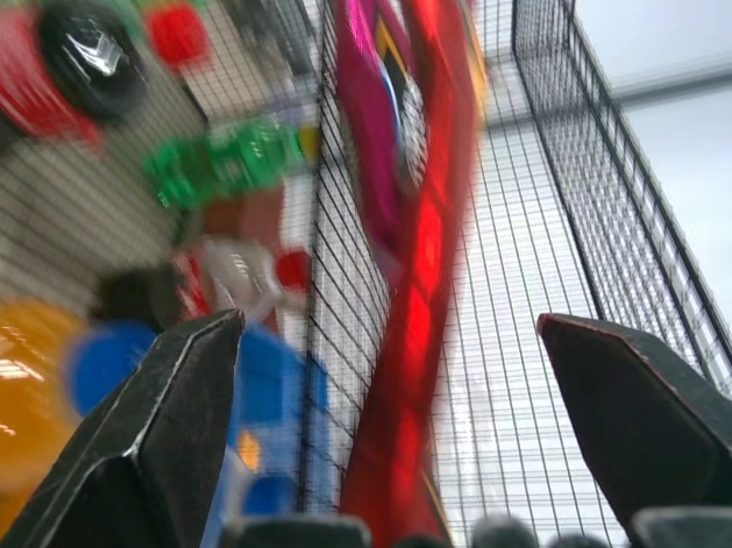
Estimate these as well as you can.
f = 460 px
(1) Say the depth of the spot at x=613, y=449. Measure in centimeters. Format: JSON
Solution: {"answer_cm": 7.8}
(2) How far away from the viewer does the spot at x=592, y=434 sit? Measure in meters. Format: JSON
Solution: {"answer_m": 0.085}
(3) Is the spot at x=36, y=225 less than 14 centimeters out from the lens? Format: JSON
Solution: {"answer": false}
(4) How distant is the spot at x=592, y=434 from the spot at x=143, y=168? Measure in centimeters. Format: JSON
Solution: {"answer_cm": 41.5}
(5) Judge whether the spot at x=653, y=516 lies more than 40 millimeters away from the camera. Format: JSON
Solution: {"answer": true}
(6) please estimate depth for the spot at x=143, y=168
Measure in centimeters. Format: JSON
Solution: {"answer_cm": 40.1}
